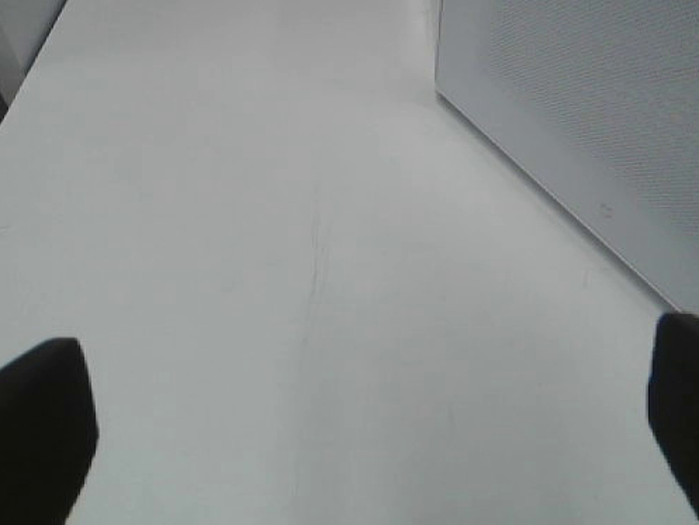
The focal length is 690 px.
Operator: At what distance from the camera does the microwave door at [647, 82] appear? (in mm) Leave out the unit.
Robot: 358
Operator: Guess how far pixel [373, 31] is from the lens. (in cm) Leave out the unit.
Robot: 63.5
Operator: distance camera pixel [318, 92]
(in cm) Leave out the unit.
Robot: 58.1
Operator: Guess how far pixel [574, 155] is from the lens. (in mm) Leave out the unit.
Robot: 443
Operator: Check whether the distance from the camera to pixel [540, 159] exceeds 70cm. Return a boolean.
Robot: False
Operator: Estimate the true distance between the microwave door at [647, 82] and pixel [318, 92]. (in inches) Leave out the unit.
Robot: 11.6
